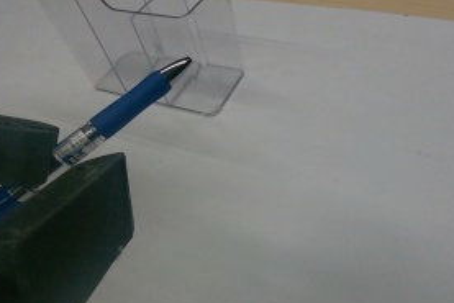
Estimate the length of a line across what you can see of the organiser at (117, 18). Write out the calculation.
Real span ≈ 13.0 cm
Opposite edges: (58, 28), (235, 32)
Span in the image = √((235 - 58)² + (32 - 28)²) = 177 px
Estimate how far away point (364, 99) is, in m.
0.27
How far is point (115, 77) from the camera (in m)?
0.29
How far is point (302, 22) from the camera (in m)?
0.35
